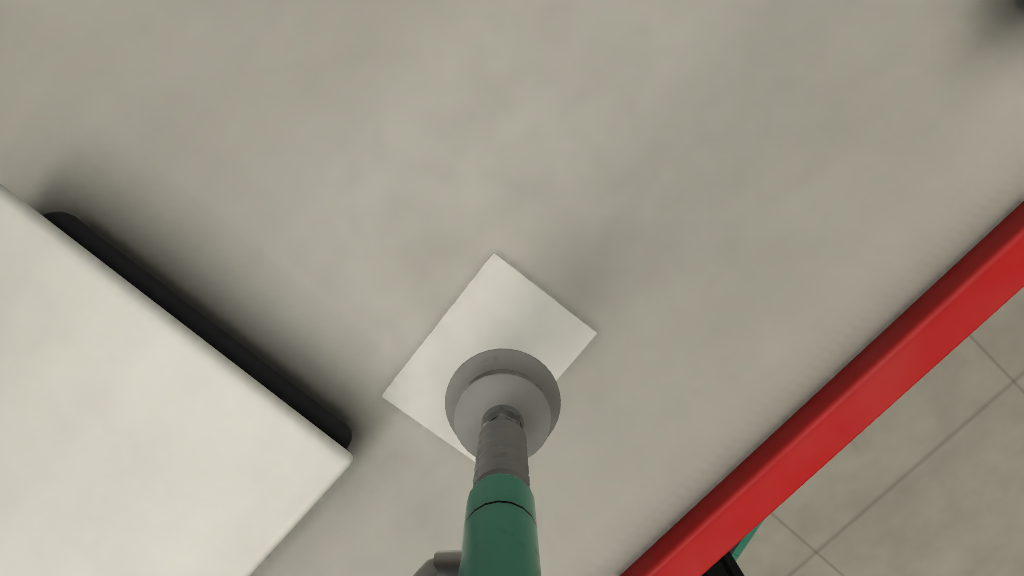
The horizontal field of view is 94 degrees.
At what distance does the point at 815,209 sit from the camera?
0.796 ft

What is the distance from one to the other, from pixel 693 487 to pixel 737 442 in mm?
36

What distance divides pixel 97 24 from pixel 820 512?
1484 millimetres

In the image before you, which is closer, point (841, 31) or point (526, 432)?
point (526, 432)

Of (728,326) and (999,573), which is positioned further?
(999,573)

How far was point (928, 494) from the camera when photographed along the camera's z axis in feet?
3.78

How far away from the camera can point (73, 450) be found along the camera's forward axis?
8.89 inches

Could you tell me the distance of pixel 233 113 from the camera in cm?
23.0

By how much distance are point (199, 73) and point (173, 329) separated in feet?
0.40

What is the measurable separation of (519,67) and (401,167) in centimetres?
7.4

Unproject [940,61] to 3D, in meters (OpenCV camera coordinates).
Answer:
(0.206, -0.109, 0.229)

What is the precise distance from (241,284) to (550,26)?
20.0cm

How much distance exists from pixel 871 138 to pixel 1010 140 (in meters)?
0.07

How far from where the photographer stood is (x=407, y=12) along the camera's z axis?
0.22 meters

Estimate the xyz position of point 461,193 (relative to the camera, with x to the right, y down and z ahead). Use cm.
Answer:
(-2.5, -4.7, 23.9)

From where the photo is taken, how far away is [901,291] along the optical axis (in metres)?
0.25

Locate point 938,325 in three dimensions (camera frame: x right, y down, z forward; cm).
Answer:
(21.4, 1.9, 23.9)

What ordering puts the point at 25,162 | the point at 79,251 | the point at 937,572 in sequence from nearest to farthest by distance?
the point at 79,251, the point at 25,162, the point at 937,572

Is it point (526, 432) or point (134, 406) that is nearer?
point (526, 432)

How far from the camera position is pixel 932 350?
0.794 feet

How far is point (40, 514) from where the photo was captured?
0.23 metres

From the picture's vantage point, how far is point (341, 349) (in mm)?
254

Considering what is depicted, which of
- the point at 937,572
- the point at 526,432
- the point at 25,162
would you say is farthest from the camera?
the point at 937,572
